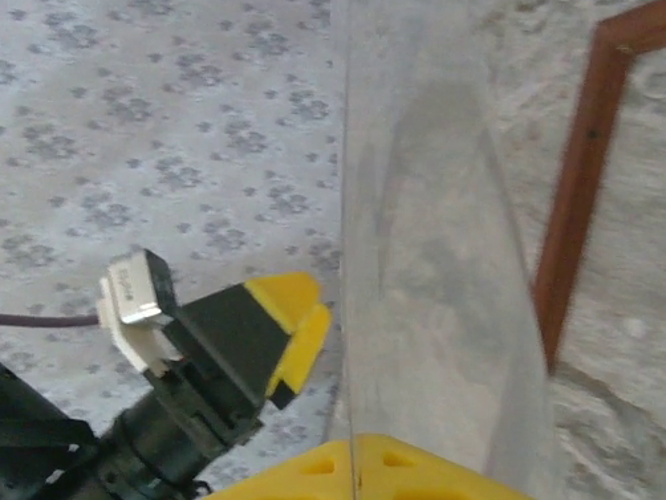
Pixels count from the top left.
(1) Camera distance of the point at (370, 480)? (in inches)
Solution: The camera is 2.8 inches from the point at (370, 480).
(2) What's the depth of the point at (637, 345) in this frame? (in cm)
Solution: Looks like 26.2 centimetres.
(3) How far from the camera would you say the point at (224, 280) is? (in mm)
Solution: Maybe 616 millimetres.
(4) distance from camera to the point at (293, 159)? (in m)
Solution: Somewhere near 0.630 metres.
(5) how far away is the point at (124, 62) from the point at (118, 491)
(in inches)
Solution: I get 17.7 inches.
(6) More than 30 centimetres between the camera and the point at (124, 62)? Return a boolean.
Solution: true
